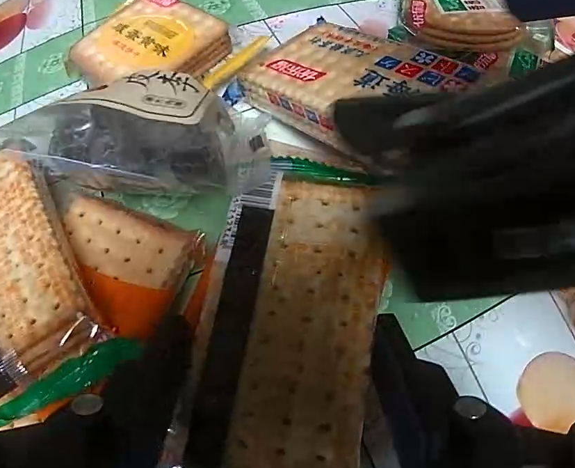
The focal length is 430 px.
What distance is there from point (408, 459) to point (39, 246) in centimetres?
11.6

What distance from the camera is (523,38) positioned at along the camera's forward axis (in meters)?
0.185

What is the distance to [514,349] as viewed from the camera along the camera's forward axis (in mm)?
137

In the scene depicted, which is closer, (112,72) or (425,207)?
(425,207)

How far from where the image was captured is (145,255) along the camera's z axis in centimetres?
13.5

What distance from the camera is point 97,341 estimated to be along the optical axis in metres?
0.109

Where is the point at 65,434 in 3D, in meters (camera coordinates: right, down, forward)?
(-0.042, 0.038, 0.066)

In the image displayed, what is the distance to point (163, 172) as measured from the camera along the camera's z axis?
13.3 cm

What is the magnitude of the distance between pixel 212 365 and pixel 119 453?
33mm

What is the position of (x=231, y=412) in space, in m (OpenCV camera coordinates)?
(-0.013, 0.041, 0.092)

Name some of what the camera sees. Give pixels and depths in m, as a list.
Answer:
- green-edged cracker pack (288, 335): 0.103 m

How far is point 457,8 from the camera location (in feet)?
0.631

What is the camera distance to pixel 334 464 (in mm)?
86

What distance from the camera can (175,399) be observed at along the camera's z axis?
93 millimetres

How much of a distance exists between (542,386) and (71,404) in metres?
0.150

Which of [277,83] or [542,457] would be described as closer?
[542,457]

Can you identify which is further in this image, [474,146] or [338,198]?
[338,198]

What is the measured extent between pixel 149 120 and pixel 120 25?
0.109m
